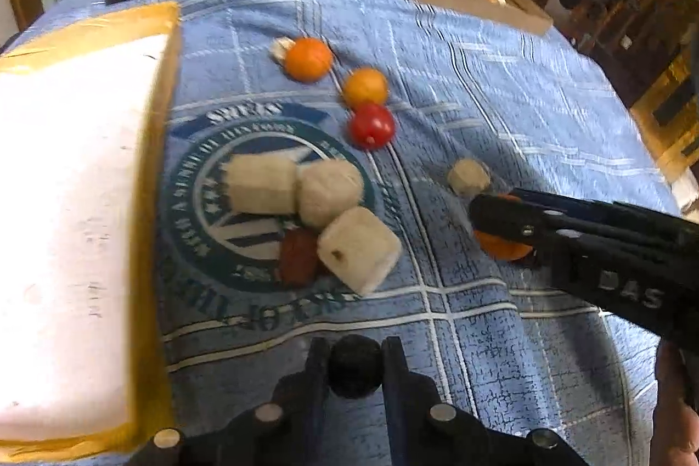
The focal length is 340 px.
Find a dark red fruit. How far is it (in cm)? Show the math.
Pixel: (297, 257)
Edge pixels: (299, 228), (299, 287)
Size in the image = 287 − 228 = 59 px
Actual size ≈ 2.9 cm
Depth = focal length × actual size / size in the image = 340 × 2.9 / 59 = 16.7 cm
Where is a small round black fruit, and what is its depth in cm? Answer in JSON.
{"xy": [354, 370], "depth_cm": 11.2}
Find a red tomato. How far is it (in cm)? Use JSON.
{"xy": [370, 128], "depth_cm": 19.1}
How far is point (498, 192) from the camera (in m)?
0.21
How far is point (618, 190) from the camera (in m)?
0.27
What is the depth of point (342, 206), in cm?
15.9
